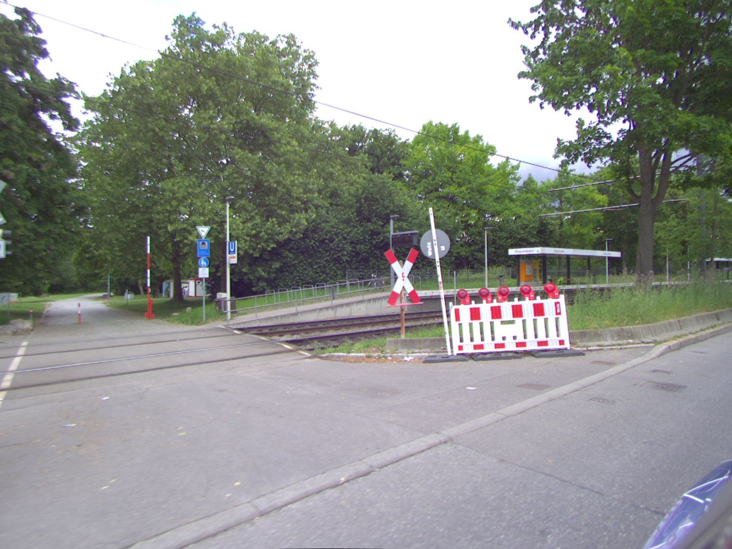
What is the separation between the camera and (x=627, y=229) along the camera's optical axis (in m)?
54.2

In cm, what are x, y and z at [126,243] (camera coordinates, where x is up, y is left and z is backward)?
(221, 1773, -3243)

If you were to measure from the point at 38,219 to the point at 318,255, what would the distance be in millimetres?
14890

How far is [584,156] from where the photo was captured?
1426 centimetres

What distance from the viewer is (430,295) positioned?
24.6 metres

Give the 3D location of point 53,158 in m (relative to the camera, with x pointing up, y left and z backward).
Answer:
(4.78, 13.41, -18.53)

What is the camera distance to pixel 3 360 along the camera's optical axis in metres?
9.54

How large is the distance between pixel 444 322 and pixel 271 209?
71.1ft

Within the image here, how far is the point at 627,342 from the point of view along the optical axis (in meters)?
9.26

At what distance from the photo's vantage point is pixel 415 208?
3457 centimetres

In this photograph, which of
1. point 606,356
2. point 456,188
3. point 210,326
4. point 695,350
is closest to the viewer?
point 606,356

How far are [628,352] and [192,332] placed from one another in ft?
38.4

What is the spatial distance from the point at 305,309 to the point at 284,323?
2.46 meters

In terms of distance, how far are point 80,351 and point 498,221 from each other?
1536 inches

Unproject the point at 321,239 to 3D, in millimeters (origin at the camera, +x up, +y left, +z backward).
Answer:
(2072, 2801, -28263)

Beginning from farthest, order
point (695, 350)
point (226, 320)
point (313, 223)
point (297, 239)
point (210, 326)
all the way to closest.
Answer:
point (313, 223)
point (297, 239)
point (226, 320)
point (210, 326)
point (695, 350)

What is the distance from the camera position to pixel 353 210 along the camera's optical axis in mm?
31781

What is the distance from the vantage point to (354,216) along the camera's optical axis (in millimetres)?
28733

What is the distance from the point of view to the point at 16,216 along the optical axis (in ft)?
59.6

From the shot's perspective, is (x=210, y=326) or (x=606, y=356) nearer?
(x=606, y=356)

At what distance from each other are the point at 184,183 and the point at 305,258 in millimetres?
8237

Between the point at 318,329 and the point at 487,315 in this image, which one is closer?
the point at 487,315

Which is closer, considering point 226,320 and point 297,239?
point 226,320
